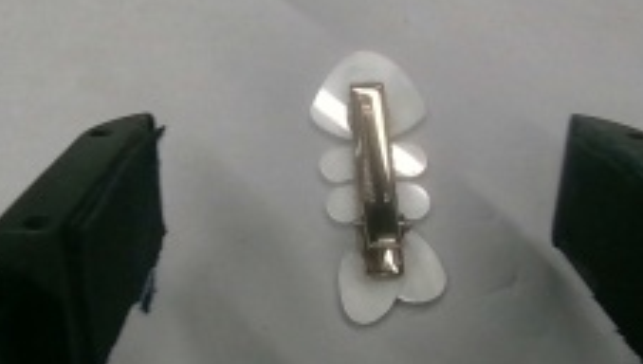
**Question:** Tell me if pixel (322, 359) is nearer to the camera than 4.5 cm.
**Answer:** no

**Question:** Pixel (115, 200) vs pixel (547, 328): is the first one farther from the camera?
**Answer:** no

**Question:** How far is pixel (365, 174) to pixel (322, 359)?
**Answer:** 3.5 cm

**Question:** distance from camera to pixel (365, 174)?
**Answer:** 11.9 cm

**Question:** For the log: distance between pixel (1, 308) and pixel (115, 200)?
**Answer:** 1.7 cm

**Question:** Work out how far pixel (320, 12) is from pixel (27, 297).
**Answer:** 9.5 cm

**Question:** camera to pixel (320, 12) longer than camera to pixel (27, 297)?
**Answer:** yes

